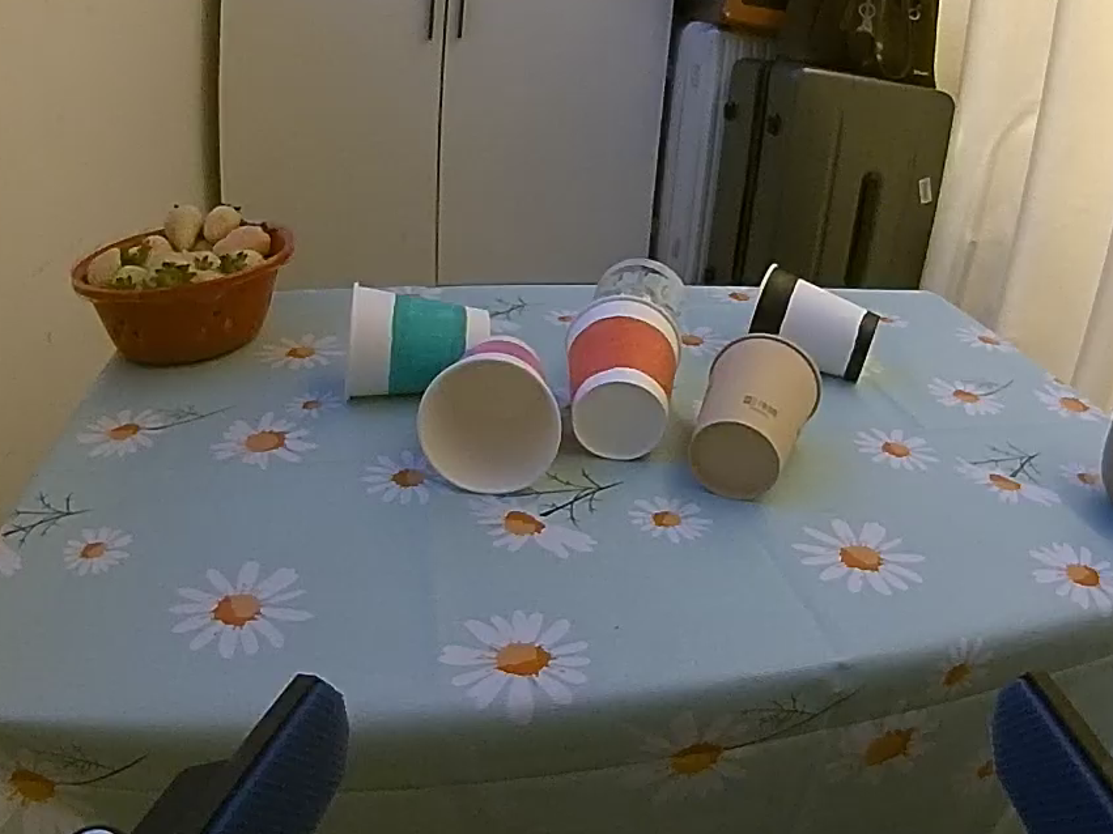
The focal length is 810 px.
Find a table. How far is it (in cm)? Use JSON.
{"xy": [359, 579], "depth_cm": 34.8}
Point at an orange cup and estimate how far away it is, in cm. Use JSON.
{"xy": [623, 377], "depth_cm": 44.3}
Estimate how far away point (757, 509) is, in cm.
43.9
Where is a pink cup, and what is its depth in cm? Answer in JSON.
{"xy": [492, 422], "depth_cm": 41.0}
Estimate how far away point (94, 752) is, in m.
0.248
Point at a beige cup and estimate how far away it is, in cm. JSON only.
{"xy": [753, 416], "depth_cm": 42.5}
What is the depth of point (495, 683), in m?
0.306
